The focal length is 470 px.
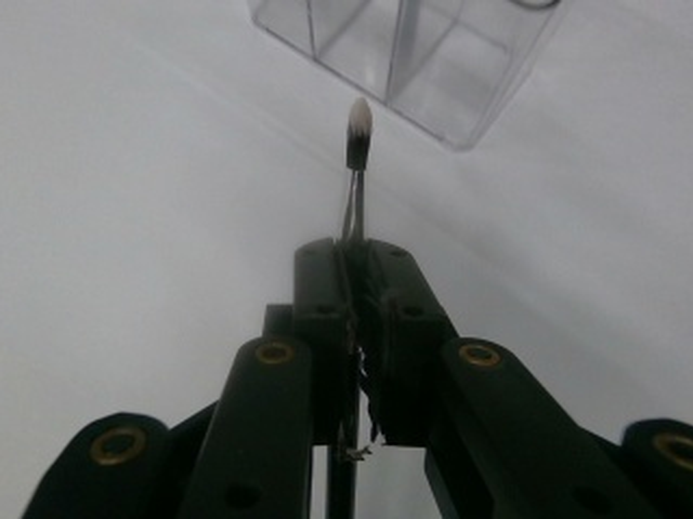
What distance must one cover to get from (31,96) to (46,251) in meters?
0.083

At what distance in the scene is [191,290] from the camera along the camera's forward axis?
0.199m

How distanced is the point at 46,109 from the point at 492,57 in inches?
8.07

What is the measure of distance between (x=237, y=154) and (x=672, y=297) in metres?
0.191

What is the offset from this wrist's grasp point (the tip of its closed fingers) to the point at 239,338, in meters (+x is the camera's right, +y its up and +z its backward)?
(-0.043, -0.027, -0.081)

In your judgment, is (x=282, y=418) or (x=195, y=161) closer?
(x=282, y=418)

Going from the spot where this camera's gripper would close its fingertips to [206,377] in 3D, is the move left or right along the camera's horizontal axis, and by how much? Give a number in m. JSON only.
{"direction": "left", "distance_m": 0.056}

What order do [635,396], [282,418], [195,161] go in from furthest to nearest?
[195,161] → [635,396] → [282,418]

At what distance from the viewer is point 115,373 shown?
0.625 feet

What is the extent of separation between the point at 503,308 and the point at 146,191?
164mm

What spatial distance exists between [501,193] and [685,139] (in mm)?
82

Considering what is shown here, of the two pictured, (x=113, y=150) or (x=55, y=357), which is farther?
(x=113, y=150)

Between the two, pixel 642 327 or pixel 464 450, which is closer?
pixel 464 450

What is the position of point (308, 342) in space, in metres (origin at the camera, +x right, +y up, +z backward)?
(-0.006, -0.014, -0.077)

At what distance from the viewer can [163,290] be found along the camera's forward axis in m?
0.199

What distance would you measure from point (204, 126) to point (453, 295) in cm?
13.6

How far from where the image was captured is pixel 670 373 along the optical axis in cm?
19.2

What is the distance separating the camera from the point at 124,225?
0.205 metres

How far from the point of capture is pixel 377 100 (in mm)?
218

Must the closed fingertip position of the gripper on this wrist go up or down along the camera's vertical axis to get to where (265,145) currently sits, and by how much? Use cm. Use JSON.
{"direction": "up", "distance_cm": 5.9}

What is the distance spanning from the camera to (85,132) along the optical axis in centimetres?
21.6

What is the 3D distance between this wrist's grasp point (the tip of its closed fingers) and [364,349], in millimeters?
29

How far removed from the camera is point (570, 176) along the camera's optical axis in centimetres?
21.1

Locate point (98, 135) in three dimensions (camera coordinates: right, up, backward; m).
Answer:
(-0.119, 0.060, -0.215)

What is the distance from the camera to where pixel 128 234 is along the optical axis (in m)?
0.204

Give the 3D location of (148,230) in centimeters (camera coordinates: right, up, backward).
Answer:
(-8.9, 1.3, -20.5)

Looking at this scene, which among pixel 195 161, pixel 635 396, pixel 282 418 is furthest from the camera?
pixel 195 161
